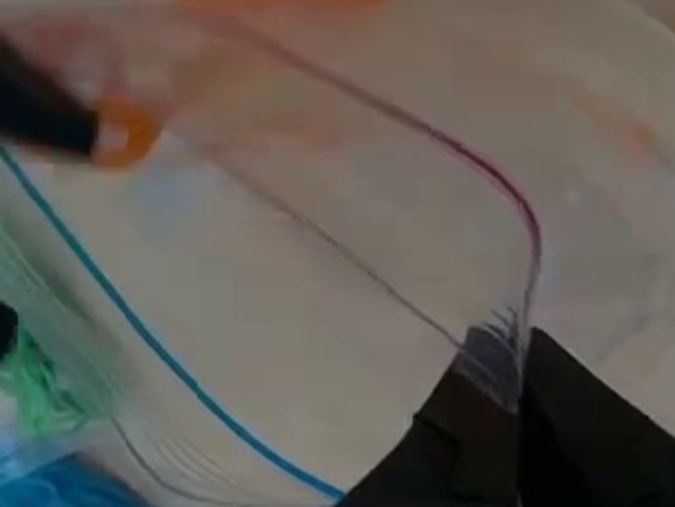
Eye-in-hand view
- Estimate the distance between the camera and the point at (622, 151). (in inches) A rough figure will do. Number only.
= 10
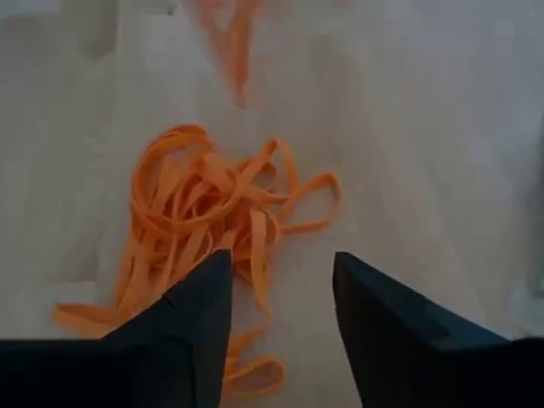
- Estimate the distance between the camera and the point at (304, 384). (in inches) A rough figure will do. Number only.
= 6
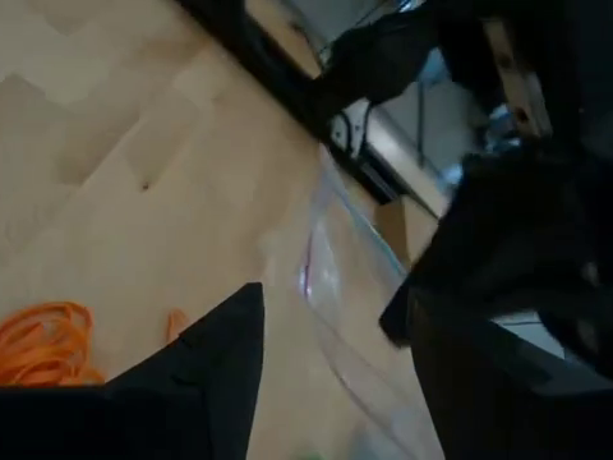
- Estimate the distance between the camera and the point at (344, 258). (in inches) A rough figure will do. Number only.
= 20
